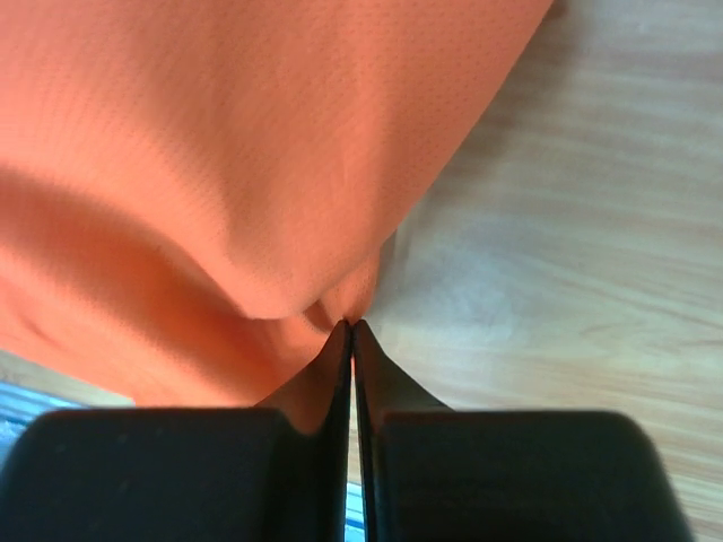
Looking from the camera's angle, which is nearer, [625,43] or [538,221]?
[625,43]

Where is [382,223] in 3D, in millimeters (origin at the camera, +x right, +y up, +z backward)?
(7, 12, -116)

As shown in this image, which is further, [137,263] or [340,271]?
[137,263]

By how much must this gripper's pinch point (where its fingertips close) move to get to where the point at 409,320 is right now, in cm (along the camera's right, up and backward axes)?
(1.9, 0.3, -0.3)

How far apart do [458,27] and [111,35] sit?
0.08 meters

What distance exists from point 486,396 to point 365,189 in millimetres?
106

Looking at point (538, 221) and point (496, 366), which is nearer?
point (538, 221)

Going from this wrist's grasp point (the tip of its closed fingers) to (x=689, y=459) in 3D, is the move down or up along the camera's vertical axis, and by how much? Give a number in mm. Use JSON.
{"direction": "down", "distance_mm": 53}

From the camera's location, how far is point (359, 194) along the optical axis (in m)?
0.11

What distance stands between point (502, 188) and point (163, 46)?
86mm

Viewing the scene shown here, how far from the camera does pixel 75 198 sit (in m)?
0.14

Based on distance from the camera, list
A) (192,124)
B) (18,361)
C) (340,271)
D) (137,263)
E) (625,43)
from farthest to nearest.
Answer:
(18,361), (137,263), (340,271), (192,124), (625,43)

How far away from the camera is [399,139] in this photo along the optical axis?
100mm

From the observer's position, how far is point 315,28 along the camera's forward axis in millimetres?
91

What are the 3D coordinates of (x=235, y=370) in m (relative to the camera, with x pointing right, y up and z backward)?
(-0.048, -0.040, -0.172)

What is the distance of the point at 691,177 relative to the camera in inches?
3.76

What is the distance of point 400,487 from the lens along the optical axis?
0.03 m

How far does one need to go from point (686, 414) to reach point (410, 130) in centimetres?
14.0

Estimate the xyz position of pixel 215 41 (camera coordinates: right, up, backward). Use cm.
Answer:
(-3.1, 5.1, -9.6)

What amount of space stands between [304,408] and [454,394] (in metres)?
0.11

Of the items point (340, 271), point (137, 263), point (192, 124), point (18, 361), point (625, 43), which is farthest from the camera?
point (18, 361)

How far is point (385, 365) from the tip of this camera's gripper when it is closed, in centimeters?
4.9

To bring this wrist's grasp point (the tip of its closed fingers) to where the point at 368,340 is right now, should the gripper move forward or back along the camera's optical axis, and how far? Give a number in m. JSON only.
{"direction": "back", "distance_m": 0.027}

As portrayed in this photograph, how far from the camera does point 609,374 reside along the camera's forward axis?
0.477 ft

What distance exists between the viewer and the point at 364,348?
0.375 feet

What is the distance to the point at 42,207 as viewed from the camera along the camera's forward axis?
142 mm

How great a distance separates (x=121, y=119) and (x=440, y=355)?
0.410 feet
